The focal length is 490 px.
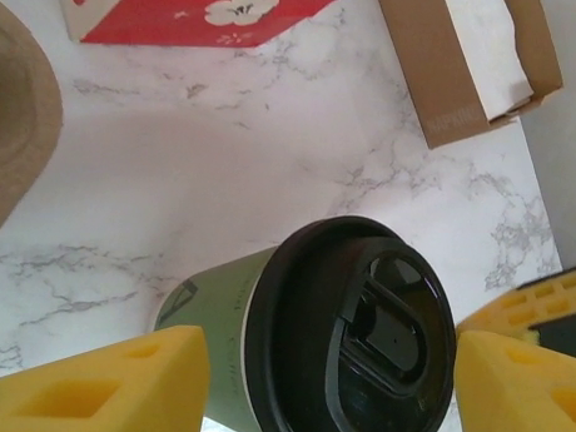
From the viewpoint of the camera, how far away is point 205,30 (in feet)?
0.810

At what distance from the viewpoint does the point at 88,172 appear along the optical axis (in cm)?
22.8

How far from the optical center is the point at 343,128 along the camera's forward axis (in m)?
0.344

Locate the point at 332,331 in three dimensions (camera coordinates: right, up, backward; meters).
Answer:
(0.012, -0.031, -0.134)

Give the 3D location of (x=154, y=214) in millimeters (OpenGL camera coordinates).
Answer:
(-64, 1, -245)

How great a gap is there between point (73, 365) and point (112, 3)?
0.170m

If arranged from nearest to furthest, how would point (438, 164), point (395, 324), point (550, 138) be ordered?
point (395, 324) → point (438, 164) → point (550, 138)

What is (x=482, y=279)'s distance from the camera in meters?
0.435

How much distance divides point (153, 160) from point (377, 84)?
0.665ft

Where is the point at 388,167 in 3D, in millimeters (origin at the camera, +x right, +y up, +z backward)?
(77, 37, -371)

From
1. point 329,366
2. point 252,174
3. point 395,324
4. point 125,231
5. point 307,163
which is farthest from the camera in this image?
point 307,163

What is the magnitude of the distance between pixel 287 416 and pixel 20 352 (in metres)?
0.121

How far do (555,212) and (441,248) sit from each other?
0.307 meters

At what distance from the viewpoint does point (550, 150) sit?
59.4 centimetres

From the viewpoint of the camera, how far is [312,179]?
31.6 cm

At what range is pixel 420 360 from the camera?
16.2 centimetres

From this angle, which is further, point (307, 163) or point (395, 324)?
point (307, 163)

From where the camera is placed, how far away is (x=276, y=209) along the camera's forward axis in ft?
0.962

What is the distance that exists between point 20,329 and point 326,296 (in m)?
0.133

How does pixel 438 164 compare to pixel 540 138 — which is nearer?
pixel 438 164

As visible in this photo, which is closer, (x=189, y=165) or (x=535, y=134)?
(x=189, y=165)

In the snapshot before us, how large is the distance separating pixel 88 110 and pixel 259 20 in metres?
0.094

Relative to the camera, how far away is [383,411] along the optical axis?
15.0cm
